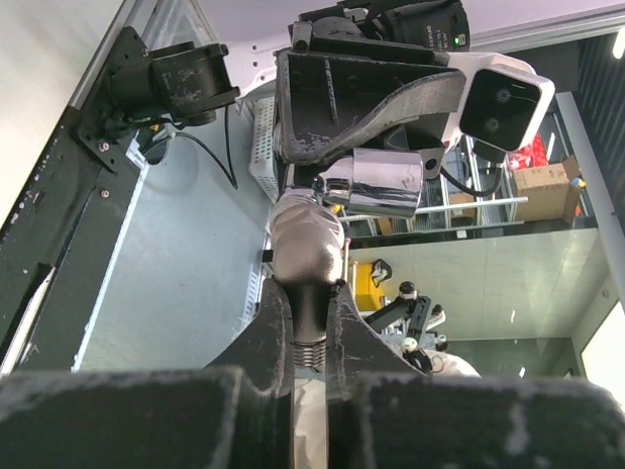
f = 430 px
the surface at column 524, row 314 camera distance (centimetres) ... 465.8
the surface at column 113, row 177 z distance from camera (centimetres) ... 51.8
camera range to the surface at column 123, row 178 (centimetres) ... 53.3
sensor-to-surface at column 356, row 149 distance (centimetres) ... 18.1
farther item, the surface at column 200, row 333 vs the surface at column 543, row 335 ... surface at column 543, row 335
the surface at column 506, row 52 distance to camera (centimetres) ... 78.7
